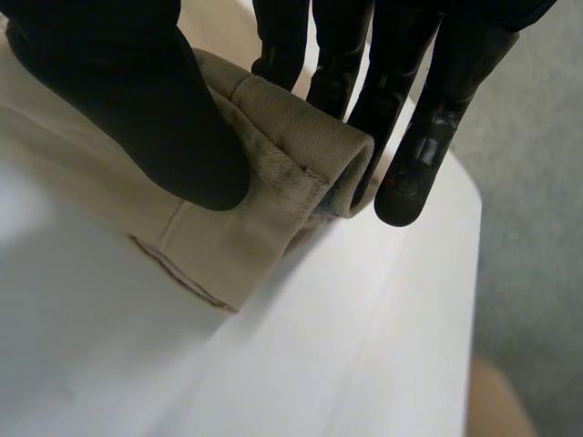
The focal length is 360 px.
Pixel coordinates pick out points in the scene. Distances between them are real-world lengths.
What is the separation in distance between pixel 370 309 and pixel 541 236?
0.50 metres

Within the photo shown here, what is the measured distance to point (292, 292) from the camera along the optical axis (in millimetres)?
276

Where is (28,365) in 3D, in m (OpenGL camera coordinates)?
(-0.114, -0.066, -0.156)

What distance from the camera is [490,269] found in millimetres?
726

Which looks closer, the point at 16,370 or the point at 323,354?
the point at 16,370

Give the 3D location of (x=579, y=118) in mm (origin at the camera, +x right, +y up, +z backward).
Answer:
(444, 148, -542)

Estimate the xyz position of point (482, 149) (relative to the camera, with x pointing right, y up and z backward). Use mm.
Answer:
(340, 116, -626)

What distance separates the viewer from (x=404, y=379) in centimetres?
33.7

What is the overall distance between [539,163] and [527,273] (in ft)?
0.75

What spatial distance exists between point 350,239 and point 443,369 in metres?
0.19

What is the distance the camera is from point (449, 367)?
0.40 m

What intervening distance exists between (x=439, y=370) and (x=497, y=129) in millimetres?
425

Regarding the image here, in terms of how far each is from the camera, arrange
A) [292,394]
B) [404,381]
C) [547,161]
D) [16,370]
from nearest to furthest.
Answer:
[16,370] → [292,394] → [404,381] → [547,161]

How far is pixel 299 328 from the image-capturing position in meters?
0.27

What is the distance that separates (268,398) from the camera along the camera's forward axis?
0.23 meters

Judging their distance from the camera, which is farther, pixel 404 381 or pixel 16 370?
pixel 404 381

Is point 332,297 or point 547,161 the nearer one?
point 332,297

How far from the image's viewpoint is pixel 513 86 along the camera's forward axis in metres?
0.56

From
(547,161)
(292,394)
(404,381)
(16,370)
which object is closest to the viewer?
(16,370)

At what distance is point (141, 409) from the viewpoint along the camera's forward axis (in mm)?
180

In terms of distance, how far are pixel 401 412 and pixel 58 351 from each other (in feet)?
0.93

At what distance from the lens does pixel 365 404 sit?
294 mm

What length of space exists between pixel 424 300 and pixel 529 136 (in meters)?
0.38
